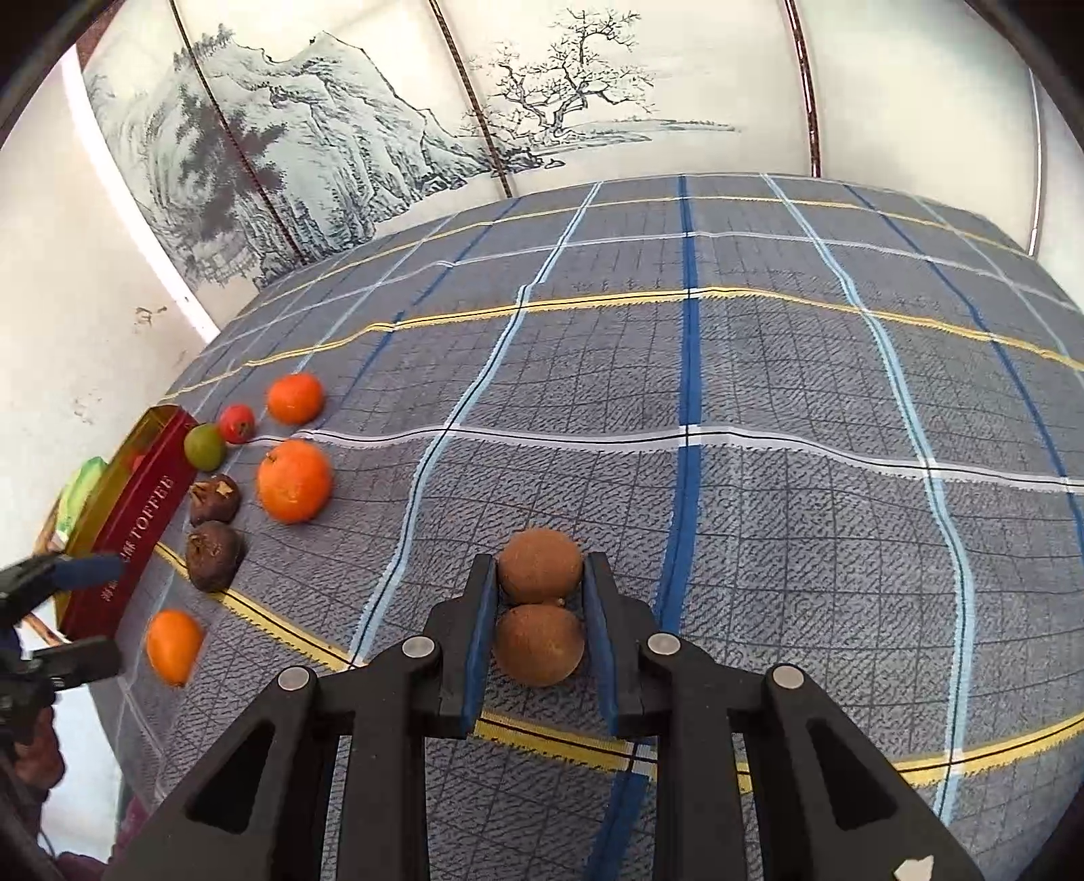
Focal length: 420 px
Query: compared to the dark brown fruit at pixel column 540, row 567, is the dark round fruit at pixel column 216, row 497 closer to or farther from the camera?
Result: farther
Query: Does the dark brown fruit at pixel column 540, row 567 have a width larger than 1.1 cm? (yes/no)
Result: yes
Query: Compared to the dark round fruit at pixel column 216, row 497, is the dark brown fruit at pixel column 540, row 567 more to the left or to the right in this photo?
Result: right
